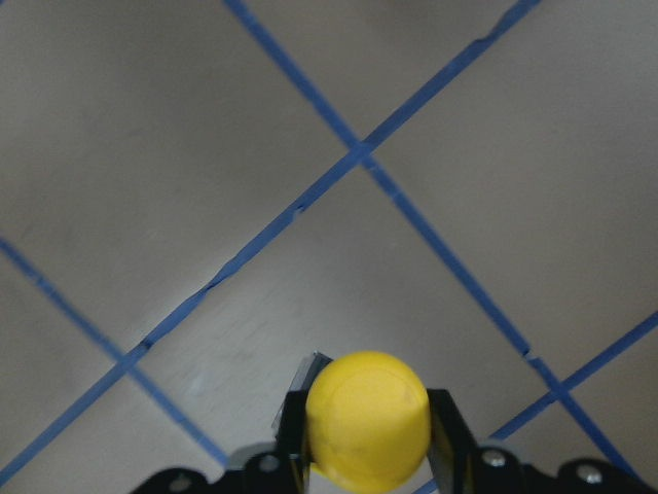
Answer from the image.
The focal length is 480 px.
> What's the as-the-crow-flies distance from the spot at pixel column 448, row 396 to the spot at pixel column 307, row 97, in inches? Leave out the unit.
9.4
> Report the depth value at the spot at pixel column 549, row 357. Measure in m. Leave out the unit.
0.367
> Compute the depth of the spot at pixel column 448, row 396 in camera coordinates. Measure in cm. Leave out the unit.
14.9
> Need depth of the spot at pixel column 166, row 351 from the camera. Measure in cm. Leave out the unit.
37.1
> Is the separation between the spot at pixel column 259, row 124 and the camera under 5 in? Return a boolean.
False
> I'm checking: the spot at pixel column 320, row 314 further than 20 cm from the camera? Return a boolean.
True
